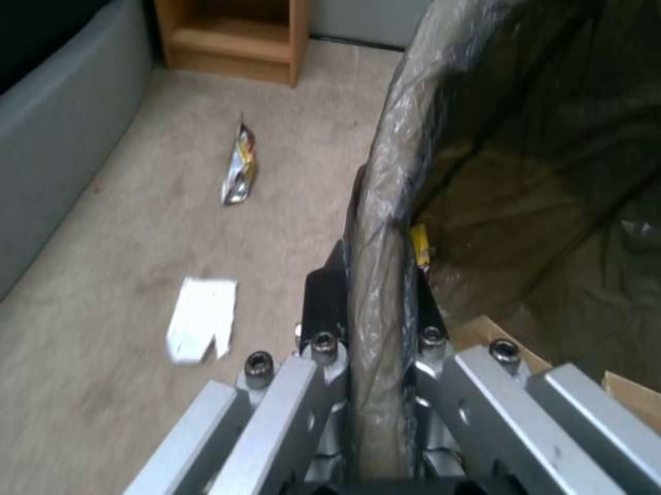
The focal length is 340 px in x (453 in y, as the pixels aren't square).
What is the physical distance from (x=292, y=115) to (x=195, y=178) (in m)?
0.33

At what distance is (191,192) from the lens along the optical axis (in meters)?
0.75

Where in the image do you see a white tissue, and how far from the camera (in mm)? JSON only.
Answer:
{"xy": [202, 327], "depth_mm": 568}

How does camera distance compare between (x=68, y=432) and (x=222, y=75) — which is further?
(x=222, y=75)

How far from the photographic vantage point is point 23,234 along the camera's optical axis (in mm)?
576

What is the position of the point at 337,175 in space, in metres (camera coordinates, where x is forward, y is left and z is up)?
(0.833, -0.015, 0.139)

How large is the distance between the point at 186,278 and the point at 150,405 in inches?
7.21

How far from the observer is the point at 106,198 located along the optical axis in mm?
710

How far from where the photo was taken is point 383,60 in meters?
1.24

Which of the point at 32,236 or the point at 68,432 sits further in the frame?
the point at 32,236

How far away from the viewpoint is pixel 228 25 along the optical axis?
1.13 m

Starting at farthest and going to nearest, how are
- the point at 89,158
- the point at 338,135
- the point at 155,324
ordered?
the point at 338,135, the point at 89,158, the point at 155,324

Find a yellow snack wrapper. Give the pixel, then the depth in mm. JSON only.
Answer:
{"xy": [239, 169], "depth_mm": 771}

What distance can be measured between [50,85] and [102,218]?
0.19 m

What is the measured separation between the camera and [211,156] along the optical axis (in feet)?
2.71

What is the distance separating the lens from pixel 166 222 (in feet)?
2.28

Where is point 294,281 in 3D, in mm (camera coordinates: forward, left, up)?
(643, 69, -43)

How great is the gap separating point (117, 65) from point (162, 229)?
0.34m

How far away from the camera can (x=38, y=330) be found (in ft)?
1.75
